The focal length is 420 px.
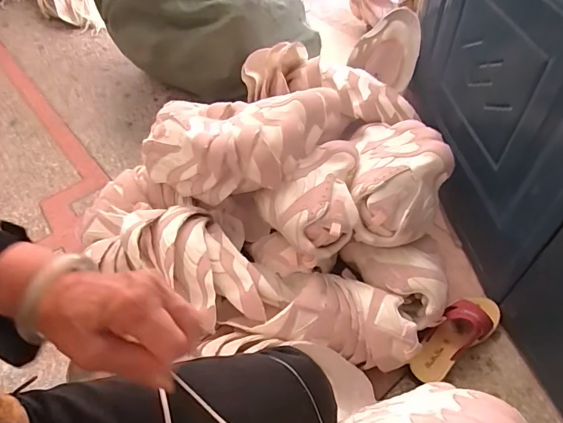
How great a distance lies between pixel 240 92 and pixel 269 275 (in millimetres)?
508

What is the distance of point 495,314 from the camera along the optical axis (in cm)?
81.1

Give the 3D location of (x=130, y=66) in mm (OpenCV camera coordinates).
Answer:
(-528, -505, 1462)

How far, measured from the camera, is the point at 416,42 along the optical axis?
102.1 cm

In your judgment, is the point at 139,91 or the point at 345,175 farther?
the point at 139,91

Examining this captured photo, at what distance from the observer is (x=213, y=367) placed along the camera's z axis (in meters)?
0.372

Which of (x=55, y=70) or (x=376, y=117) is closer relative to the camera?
(x=376, y=117)

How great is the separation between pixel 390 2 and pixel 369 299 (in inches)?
40.31

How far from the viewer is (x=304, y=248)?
0.738m

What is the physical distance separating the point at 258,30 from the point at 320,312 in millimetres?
689

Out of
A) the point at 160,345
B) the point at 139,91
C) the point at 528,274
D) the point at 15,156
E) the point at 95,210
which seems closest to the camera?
the point at 160,345

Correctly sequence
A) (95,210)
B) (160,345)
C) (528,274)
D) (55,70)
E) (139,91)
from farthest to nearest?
(55,70) > (139,91) > (95,210) > (528,274) > (160,345)

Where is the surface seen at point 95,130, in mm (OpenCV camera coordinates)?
(-546, -238, 1228)

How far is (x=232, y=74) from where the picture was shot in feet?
3.439

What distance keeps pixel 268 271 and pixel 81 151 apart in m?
0.728

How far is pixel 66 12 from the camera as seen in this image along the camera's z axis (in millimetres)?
1637

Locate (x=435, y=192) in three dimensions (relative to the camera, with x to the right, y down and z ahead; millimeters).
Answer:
(287, -35, 782)

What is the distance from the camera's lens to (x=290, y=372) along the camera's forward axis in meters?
0.359

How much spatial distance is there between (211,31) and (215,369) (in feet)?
2.851

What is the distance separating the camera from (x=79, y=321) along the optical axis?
0.266 metres

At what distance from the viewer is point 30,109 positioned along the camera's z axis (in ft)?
4.402

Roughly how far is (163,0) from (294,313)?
78.7 cm
